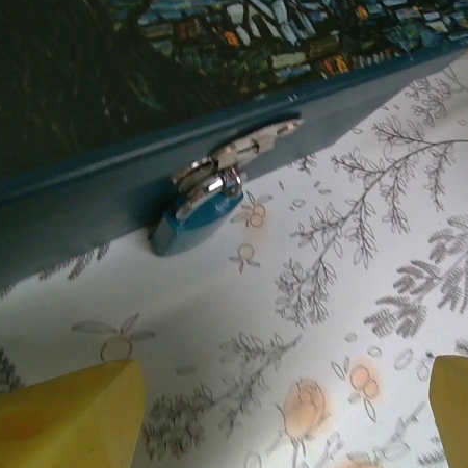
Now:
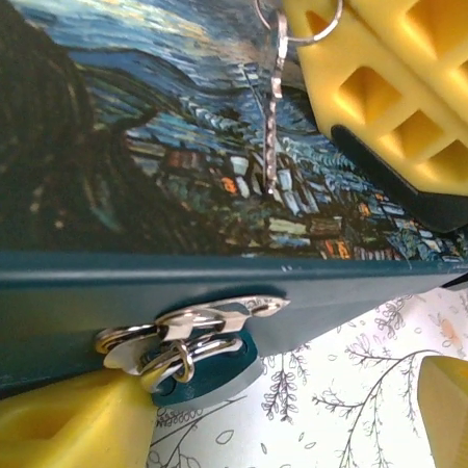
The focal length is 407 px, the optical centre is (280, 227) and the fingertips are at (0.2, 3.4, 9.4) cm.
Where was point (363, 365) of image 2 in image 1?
[390, 142]
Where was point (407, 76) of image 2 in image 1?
out of view
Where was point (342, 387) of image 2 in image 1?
[364, 155]
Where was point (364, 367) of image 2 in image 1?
[391, 144]
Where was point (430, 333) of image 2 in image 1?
out of view
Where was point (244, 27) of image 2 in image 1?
out of view
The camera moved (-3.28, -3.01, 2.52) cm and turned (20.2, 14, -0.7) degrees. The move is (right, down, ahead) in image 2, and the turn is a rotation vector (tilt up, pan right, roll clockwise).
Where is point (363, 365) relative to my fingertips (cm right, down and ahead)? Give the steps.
Same point in image 1: (390, 142)
Lens distortion: small
Without the rotation = (390, 142) rotated by (-20.2, -14, 0.7) degrees = (287, 289)
Shift in x = 287 - 363 = -76 px
Pixels from centre = 287 - 280 = 7 px
Depth = (focal length × move right - pixels from centre × move ahead) / shift = (407 × (-3.28) - 7 × 2.52) / (-76) = (-1334.96 - 17.64) / (-76) = -1352.6 / (-76) = 17.8 cm
Right of the camera = (x - centre x) × depth / focal length = (363 - 280) × 17.8 / 407 = 3.6 cm
Down from the camera = (y - centre y) × depth / focal length = (365 - 227) × 17.8 / 407 = 6.0 cm
From the fingertips = (right, down, depth) - fingertips = (3.6, 6.0, 17.8) - (0.2, 3.4, 9.4) = (3.4, 2.6, 8.4) cm
Between the fingers? no
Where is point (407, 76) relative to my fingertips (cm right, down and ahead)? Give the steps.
Same point in image 1: out of view, so can't triangulate
Depth by eye ≈ 7.4 cm
Right of the camera = (x - centre x) × depth / focal length = (407 - 280) × 7.4 / 407 = 2.3 cm
Down from the camera = (y - centre y) × depth / focal length = (76 - 227) × 7.4 / 407 = -2.7 cm
From the fingertips = (right, down, depth) - fingertips = (2.3, -2.7, 7.4) - (0.2, 3.4, 9.4) = (2.1, -6.1, -2.0) cm
Between the fingers? no
